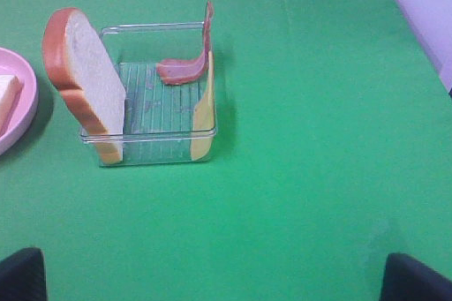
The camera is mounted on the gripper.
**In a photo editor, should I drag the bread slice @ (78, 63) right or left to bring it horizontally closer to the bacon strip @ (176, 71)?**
right

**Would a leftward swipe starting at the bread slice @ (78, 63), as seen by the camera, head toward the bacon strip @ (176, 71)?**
no

